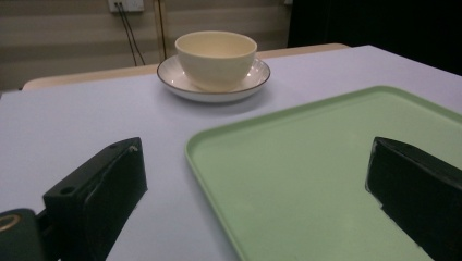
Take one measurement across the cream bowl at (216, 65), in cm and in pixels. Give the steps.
Physical size ≈ 10.6 cm
Edge pixels: (179, 61), (253, 61)
Apparent size = 253 - 179 = 74 px
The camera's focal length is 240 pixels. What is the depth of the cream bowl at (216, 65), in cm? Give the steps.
Depth = focal length · physical size / apparent size = 240 · 10.6 / 74 = 34.4 cm
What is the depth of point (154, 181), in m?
0.232
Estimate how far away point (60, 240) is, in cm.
5.7
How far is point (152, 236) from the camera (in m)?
0.185
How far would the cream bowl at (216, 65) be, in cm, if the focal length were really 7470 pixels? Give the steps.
Depth = focal length · physical size / apparent size = 7470 · 10.6 / 74 = 1070.0 cm
